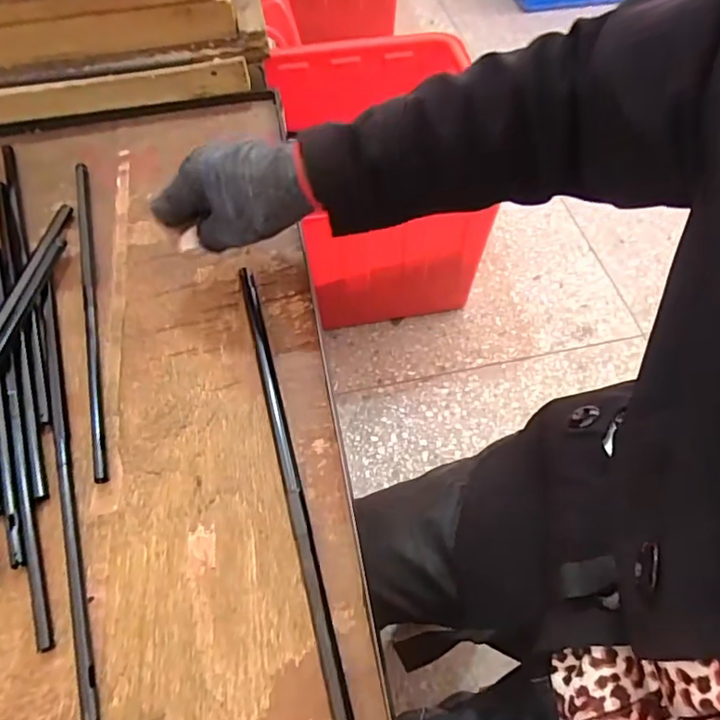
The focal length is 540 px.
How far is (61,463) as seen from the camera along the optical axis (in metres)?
0.371

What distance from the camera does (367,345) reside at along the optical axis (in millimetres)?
1168

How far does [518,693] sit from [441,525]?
0.136 metres

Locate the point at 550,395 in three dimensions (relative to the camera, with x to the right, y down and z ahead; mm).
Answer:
(391, 72, 1086)

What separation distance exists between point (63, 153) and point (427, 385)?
2.499ft

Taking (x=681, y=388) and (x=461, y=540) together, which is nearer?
(x=681, y=388)

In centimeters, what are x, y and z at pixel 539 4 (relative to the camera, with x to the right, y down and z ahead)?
(68.2, -134.6, 198.2)

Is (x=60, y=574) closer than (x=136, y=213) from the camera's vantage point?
Yes

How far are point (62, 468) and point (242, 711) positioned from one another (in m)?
0.196

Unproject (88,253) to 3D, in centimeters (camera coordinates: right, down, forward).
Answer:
(-24.1, -9.5, 48.1)

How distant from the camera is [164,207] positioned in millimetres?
383

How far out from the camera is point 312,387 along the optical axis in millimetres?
398

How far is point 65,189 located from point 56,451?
0.940ft

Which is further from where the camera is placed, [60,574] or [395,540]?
[395,540]

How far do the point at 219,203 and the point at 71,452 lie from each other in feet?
0.659

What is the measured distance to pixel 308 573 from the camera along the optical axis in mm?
318

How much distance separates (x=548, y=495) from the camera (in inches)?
15.24

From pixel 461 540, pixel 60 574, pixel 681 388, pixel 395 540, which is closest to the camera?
pixel 681 388

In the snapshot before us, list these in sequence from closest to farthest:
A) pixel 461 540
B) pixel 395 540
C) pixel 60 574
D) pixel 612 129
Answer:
1. pixel 612 129
2. pixel 60 574
3. pixel 461 540
4. pixel 395 540

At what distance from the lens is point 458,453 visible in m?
1.034

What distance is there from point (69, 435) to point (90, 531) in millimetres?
76

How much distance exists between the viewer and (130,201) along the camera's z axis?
20.17 inches

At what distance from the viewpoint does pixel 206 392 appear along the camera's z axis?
0.400 meters
